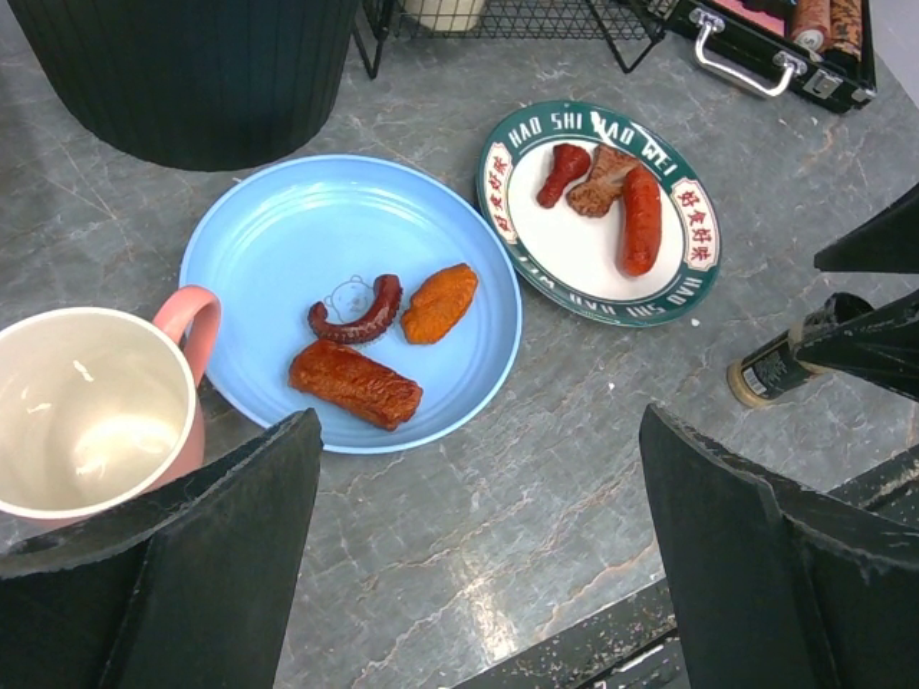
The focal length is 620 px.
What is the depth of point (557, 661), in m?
0.346
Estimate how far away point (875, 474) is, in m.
0.472
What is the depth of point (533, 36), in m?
0.550
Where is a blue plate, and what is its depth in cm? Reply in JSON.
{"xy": [329, 221], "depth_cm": 40.2}
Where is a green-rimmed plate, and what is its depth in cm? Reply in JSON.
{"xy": [562, 244], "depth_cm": 45.7}
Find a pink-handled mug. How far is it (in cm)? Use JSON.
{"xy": [71, 419], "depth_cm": 28.3}
